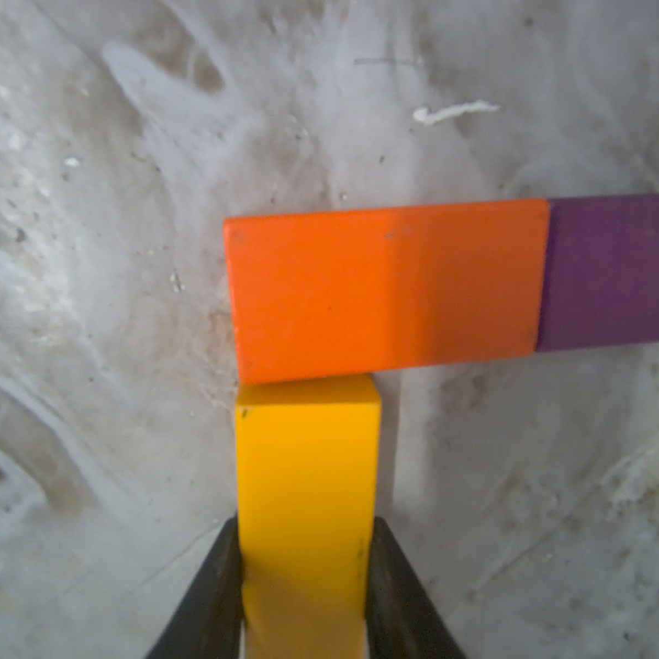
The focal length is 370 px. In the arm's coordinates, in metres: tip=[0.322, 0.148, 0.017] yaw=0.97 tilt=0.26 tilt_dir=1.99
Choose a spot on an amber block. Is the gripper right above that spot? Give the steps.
Amber block: at (306, 467)
Spot straight below the gripper: (308, 537)
Offset right in the image ~ -0.003 m
Offset up in the image ~ 0.027 m
Image right, in the arm's axes = (cos(yaw), sin(yaw)) = (cos(0.97), sin(0.97)) = (0.565, 0.825)
Image up, in the arm's axes = (-sin(yaw), cos(yaw)) = (-0.825, 0.565)
Move = offset right * image right + offset up * image up = -0.003 * (0.565, 0.825) + 0.027 * (-0.825, 0.565) = (-0.024, 0.013) m
Target = tip + move = (0.322, 0.148) + (-0.024, 0.013) = (0.298, 0.161) m
Distance to move = sqrt((-0.024)**2 + 0.013**2) = 0.027 m
Lined up (within 0.02 m)? 0.027 >= 0.02, so no
